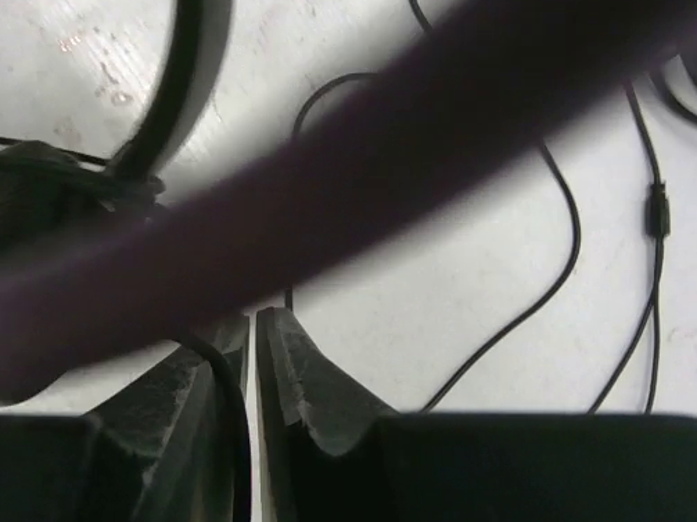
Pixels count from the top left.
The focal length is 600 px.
Verify: pixel (505, 212) has smaller depth from the camera than pixel (161, 486). Answer yes or no. no
Please tell me the depth of pixel (398, 337) as seen from the camera. approximately 34.6 centimetres
Check whether pixel (24, 68) lies at a greater depth than pixel (588, 225). Answer yes or no. no
For the log: distance between pixel (222, 140) and pixel (161, 486)? approximately 28.3 centimetres
how far pixel (588, 225) from pixel (24, 68) approximately 33.1 centimetres
please estimate depth for pixel (222, 140) approximately 31.3 centimetres
